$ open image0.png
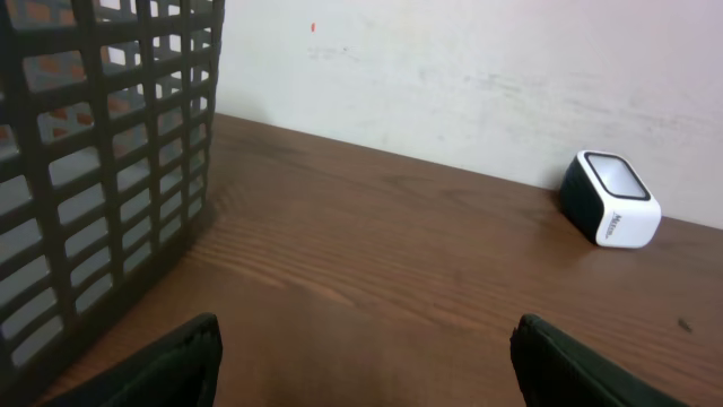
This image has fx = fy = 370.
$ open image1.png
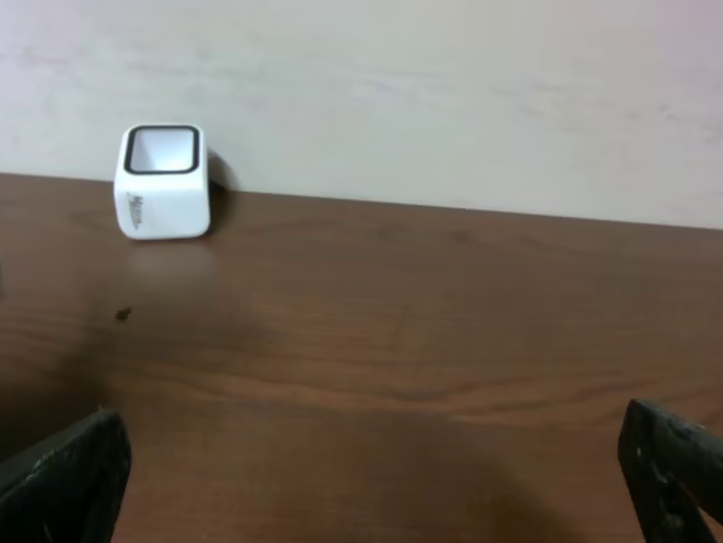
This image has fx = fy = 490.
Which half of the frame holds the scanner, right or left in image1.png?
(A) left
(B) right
(A)
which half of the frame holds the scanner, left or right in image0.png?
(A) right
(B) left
(A)
